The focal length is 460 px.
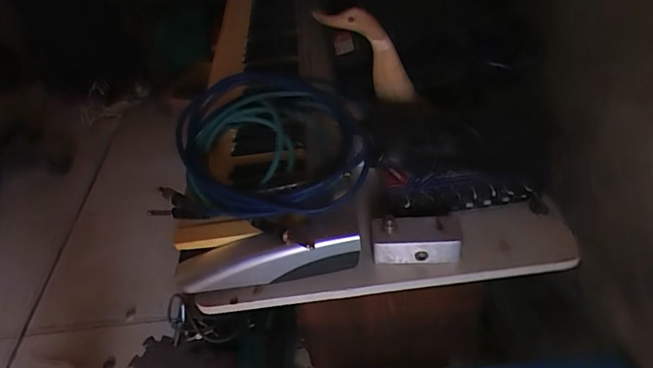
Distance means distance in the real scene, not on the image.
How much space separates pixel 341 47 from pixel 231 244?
39.6 centimetres

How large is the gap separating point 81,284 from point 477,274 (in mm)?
1492

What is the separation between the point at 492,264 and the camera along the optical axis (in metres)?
0.462

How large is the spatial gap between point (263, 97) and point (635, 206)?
1.559 feet

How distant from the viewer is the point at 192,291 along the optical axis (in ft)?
1.526

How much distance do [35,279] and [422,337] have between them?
1174mm

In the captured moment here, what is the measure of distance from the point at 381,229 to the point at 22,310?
121.5 cm

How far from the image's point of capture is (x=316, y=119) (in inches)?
22.64

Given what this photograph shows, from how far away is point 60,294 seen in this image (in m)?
1.541

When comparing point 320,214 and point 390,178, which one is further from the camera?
point 390,178

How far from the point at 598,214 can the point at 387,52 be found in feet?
1.127

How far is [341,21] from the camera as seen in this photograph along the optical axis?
1.662ft

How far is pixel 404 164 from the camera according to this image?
50.4 cm

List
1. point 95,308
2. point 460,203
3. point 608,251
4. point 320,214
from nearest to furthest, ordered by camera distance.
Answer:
point 320,214 → point 460,203 → point 608,251 → point 95,308

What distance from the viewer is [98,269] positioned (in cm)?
156.7

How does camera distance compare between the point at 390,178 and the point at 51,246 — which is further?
the point at 51,246

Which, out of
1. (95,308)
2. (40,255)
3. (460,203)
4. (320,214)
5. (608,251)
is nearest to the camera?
(320,214)

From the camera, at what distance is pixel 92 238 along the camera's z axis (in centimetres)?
160.3

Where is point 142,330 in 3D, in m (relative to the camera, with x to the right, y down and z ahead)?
(-0.463, 0.369, 1.160)

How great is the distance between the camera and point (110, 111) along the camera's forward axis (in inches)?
75.37

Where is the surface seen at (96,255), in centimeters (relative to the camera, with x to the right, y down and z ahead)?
(-78.5, 24.3, 156.8)

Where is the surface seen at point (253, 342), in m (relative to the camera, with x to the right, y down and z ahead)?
(-0.163, 0.354, 1.026)

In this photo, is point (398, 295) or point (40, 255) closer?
point (398, 295)
